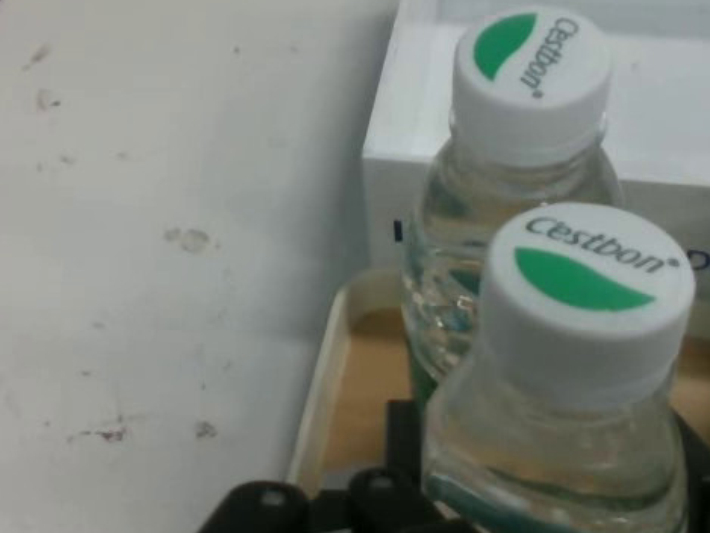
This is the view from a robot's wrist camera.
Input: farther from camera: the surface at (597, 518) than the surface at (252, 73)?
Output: No
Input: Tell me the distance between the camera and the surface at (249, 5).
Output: 0.49 m
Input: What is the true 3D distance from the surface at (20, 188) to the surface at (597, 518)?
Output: 0.35 m
